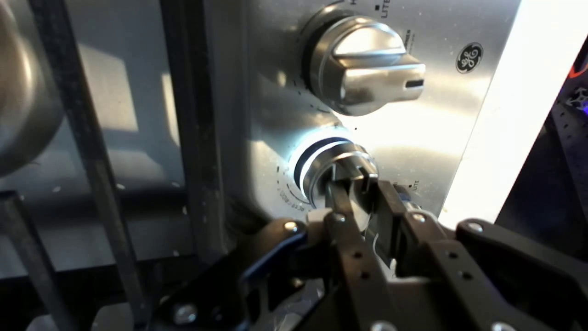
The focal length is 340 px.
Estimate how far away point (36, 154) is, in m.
0.194
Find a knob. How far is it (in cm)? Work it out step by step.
Pixel: (364, 74)
Opposite edges: (308, 80), (405, 50)
Size in pixels = √((405 - 308)² + (80 - 50)²) = 102 px
Physical size ≈ 4.3 cm
Depth = focal length × physical size / size in pixels = 340 × 4.3 / 102 = 14.3 cm
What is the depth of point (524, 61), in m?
0.210
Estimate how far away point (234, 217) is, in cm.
21.0
